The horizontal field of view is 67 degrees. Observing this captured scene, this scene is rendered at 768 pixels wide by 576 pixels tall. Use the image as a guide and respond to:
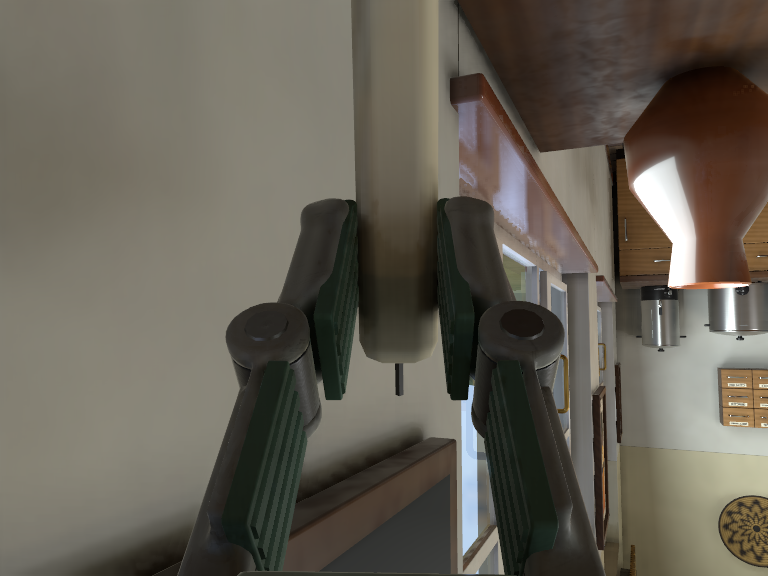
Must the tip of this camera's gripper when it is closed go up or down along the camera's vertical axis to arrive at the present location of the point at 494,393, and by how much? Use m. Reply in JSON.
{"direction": "down", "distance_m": 0.021}

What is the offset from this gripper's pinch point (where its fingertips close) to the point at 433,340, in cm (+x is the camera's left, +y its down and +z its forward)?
(-0.9, 1.6, 0.7)

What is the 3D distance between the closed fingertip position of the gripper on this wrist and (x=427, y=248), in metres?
0.010

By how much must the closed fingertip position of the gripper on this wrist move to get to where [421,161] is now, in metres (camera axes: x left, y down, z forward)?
(-0.006, -0.026, -0.003)

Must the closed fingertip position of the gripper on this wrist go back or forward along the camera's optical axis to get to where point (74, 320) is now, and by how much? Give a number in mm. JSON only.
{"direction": "forward", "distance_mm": 26}

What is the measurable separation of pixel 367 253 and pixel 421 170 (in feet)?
0.076

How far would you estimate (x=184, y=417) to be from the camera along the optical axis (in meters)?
0.200

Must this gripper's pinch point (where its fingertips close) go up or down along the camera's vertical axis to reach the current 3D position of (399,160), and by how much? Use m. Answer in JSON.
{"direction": "up", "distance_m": 0.026}

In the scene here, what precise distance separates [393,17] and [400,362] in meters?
0.080

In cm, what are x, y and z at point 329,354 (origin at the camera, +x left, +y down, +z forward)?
(1.1, 1.3, 11.3)

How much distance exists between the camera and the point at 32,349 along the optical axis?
151 mm

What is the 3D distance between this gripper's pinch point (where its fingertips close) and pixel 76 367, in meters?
0.097

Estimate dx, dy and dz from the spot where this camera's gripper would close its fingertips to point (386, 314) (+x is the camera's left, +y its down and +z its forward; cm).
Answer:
(0.2, 1.0, 0.3)

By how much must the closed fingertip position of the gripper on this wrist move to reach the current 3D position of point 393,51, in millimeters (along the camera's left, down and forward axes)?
(1, -49, -8)

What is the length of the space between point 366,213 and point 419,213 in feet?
0.041

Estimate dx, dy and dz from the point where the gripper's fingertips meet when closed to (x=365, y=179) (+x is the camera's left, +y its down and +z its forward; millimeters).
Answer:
(7, -22, -1)

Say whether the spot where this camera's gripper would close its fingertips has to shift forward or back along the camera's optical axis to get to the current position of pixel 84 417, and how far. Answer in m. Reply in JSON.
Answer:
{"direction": "forward", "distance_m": 0.028}

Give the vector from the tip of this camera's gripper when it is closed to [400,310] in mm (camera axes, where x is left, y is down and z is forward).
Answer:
(-1, 9, 3)

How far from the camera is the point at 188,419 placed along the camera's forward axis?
0.202 meters

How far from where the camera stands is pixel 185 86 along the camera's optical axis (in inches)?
8.09
